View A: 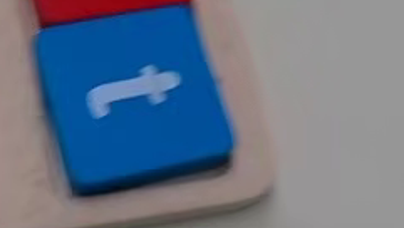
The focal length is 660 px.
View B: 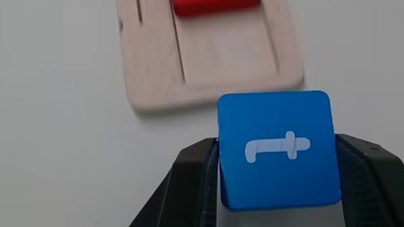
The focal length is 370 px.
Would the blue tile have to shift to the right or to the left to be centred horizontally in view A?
Right.

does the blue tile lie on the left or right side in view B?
Right.

